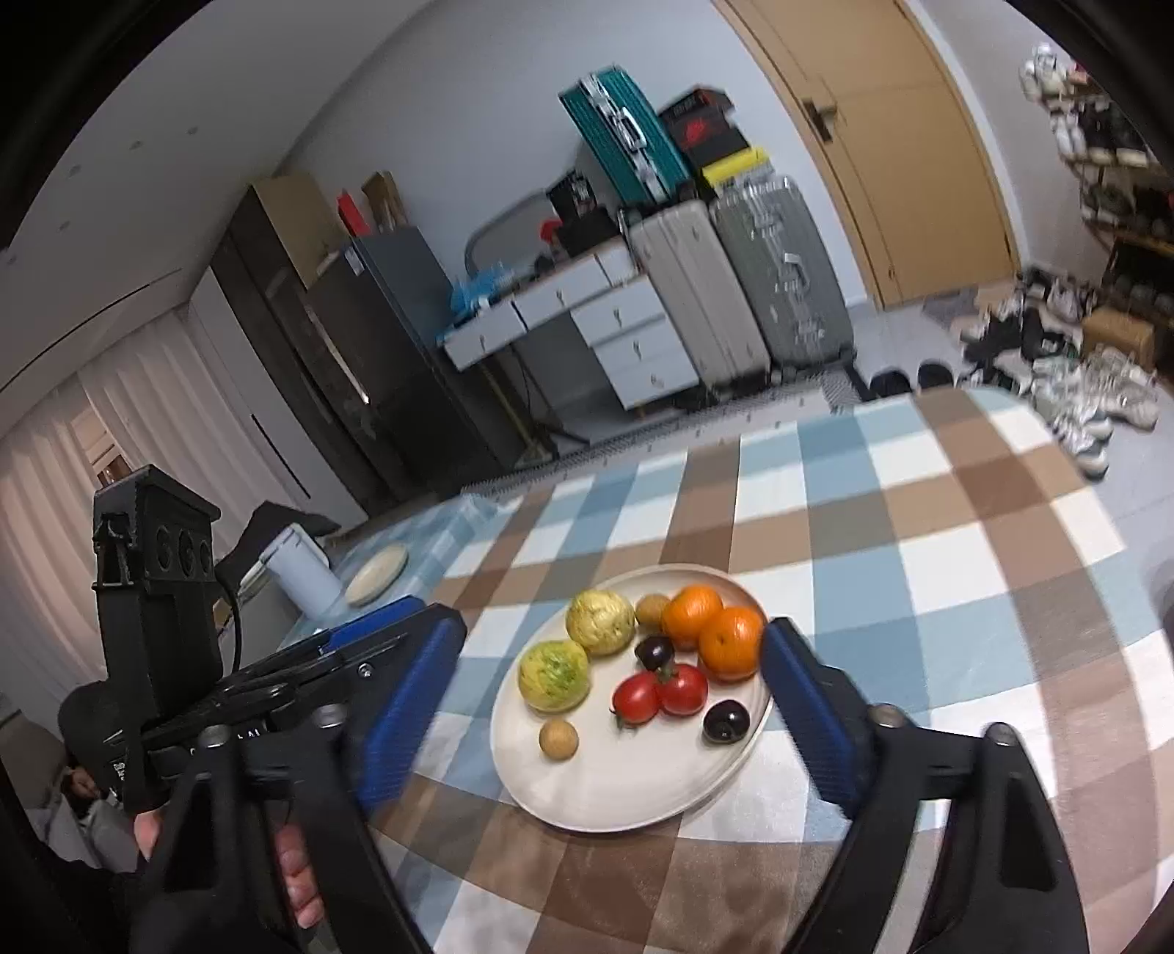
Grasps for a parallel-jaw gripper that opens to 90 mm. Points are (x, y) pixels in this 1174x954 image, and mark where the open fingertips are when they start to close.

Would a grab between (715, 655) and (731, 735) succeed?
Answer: No

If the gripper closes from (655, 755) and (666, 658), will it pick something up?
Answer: No

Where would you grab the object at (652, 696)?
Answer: [[609, 724], [722, 677]]

